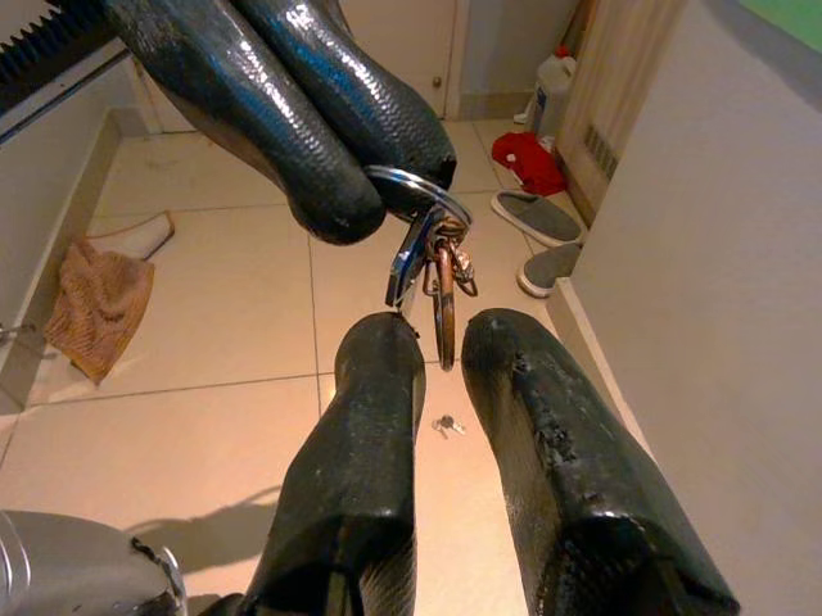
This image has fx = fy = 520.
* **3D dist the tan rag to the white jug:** 1.13 m
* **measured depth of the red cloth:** 1.26 m
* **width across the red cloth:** 0.10 m
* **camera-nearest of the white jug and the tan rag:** The tan rag
